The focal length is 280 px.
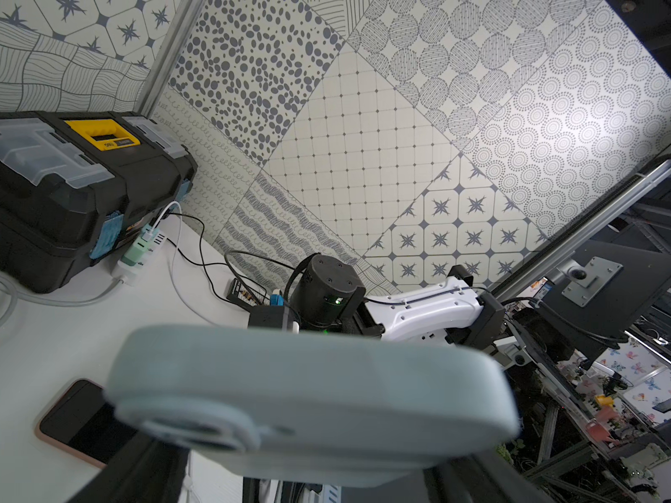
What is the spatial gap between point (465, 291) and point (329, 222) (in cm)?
40.7

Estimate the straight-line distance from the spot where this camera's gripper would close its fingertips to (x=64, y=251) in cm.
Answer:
45.5

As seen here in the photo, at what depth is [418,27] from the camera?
2.069ft

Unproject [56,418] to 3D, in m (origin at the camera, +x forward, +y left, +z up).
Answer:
(0.313, 0.342, -0.191)

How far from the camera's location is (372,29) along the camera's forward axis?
25.04 inches

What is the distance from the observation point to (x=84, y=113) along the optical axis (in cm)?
47.9

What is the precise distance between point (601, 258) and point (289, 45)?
2.935ft

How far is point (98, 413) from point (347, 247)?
61.3 centimetres

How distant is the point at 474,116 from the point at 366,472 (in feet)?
2.50

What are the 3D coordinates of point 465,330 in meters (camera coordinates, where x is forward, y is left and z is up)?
(0.475, -0.201, -0.117)

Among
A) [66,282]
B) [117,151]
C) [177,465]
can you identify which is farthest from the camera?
[117,151]

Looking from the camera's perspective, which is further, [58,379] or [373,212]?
[373,212]

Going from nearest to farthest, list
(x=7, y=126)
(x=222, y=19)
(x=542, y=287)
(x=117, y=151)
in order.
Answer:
(x=7, y=126), (x=117, y=151), (x=222, y=19), (x=542, y=287)

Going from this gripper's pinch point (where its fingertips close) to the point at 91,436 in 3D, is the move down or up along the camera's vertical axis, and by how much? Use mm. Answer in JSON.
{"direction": "down", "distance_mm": 169}

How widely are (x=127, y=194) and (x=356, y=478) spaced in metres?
0.52

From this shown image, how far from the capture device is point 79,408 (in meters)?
0.33

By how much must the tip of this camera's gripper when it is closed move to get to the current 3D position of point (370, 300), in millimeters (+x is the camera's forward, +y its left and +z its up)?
(312, -57, -16)

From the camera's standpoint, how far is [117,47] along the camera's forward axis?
1.787ft

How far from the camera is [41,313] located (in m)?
0.38

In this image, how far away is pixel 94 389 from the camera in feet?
1.17

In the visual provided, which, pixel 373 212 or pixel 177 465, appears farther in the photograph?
pixel 373 212

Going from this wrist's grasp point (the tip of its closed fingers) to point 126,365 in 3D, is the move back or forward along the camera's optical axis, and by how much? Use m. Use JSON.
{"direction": "back", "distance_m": 0.046}

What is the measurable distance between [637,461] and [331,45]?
10.920 feet

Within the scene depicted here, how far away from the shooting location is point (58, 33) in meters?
0.43

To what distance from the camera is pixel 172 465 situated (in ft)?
0.23

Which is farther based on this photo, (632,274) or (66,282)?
(632,274)

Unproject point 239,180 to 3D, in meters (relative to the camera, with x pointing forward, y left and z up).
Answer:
(0.767, 0.273, 0.189)
